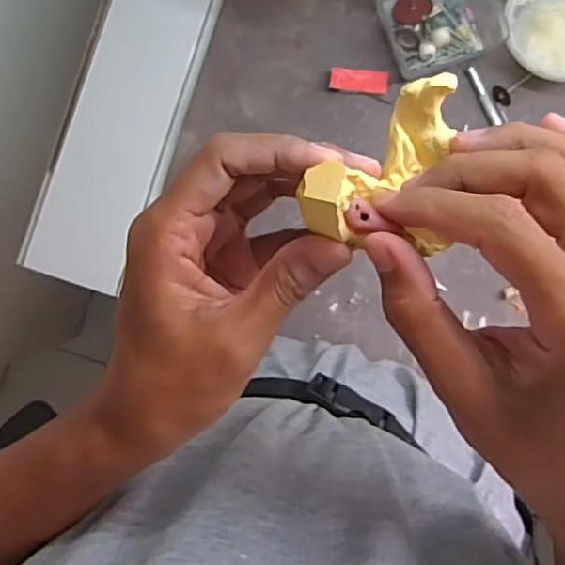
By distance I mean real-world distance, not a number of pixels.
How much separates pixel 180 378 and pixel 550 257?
0.136 meters

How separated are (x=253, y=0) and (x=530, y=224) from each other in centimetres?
46.4

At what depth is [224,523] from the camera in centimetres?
27.9

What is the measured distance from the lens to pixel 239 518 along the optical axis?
287 mm

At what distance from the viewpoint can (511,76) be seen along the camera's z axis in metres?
0.542

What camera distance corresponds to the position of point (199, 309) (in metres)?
0.235

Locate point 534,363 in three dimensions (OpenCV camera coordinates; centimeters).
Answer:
(8.0, 2.3, 20.1)

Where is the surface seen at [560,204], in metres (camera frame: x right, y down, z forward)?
(0.090, -0.027, 0.194)

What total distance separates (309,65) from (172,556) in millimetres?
443

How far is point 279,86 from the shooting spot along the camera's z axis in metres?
0.565

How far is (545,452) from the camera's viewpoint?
0.218 metres

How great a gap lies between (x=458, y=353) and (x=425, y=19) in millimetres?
429

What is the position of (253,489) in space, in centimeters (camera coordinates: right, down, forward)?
(-1.3, 9.2, 31.0)

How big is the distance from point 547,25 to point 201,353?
1.562 ft

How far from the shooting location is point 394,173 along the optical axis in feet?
0.755

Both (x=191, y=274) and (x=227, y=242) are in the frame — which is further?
(x=227, y=242)

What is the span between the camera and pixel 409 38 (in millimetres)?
534

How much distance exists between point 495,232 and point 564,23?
0.442m

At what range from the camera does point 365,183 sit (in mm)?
218
